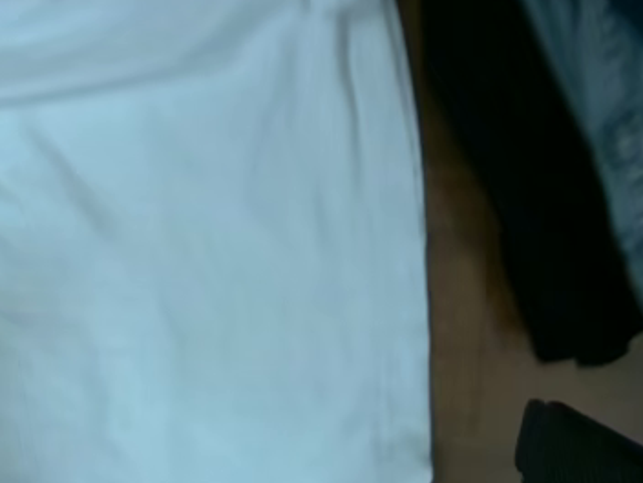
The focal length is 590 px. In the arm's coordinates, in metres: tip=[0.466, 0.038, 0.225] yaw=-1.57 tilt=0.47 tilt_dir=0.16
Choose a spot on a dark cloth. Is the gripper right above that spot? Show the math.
Dark cloth: at (490, 74)
Where the gripper would land: (283, 286)
Offset right in the image ≈ 0.100 m
Offset up in the image ≈ 0.106 m
Image right, in the arm's axes = (cos(yaw), sin(yaw)) = (cos(-1.57), sin(-1.57)) = (0.001, -1.000)
Image up, in the arm's axes = (-sin(yaw), cos(yaw)) = (1.000, 0.001)
Move = offset right × image right + offset up × image up = 0.100 × (0.001, -1.000) + 0.106 × (1.000, 0.001) = (0.106, -0.100) m
Target = tip + move = (0.466, 0.038) + (0.106, -0.100) = (0.572, -0.062) m
Length of the move = √(0.106² + (-0.100)²) = 0.146 m
Lined up (within 0.02 m)? 0.146 ≥ 0.02, so no
